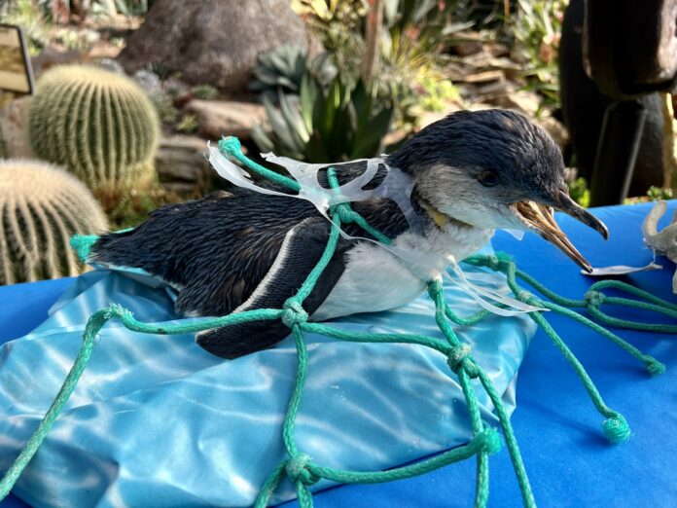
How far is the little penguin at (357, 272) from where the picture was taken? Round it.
Roughly 56cm from the viewpoint.
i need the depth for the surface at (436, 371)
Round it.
The surface at (436, 371) sits about 55cm away.
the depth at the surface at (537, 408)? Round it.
57cm.
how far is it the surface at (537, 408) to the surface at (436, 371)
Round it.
roughly 7cm
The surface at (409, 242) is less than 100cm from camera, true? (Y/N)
Y
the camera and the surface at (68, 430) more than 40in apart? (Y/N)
N
